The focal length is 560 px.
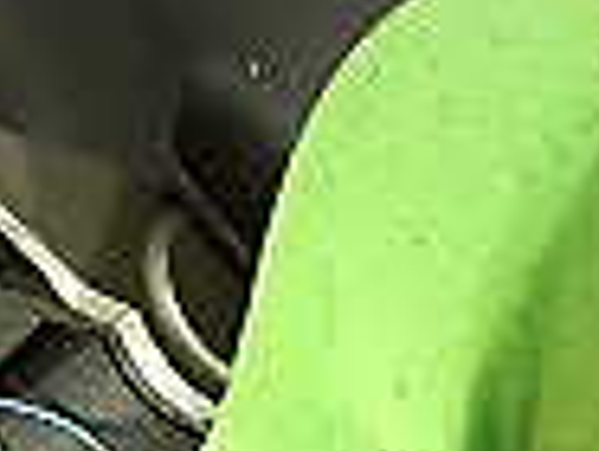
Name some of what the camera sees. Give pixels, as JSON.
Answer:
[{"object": "sponge", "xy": [499, 260]}]

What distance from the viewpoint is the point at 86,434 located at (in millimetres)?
270

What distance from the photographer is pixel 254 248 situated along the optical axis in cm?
27.5

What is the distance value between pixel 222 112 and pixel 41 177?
0.292ft

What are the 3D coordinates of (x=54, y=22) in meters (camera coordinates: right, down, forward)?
(-0.159, -0.133, 0.387)

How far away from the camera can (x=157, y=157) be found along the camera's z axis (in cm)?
33.4

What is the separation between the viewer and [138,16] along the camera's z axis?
33.1 centimetres

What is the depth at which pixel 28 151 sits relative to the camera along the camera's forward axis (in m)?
0.26

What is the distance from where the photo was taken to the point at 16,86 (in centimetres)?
42.7

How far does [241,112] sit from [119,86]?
0.11 meters

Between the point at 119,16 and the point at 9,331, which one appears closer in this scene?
the point at 9,331

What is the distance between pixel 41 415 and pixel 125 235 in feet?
0.37

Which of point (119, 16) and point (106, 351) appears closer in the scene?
point (106, 351)

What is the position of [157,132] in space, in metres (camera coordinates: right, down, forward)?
(-0.080, -0.053, 0.331)

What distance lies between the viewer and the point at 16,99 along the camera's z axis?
429 millimetres

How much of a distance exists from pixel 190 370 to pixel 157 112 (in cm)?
15.6

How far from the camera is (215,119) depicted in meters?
0.29
